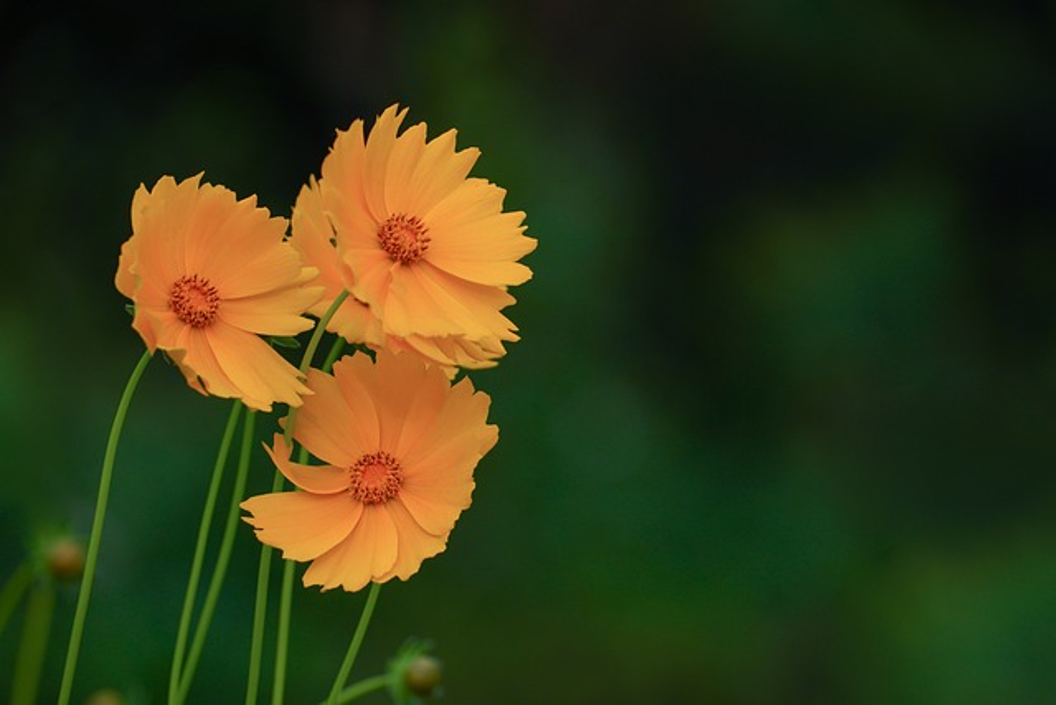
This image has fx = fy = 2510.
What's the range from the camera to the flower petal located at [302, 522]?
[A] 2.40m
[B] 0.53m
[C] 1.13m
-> [B]
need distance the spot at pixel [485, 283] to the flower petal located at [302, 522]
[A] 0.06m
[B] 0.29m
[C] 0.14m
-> [A]
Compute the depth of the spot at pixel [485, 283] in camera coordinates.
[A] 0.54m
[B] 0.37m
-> [A]
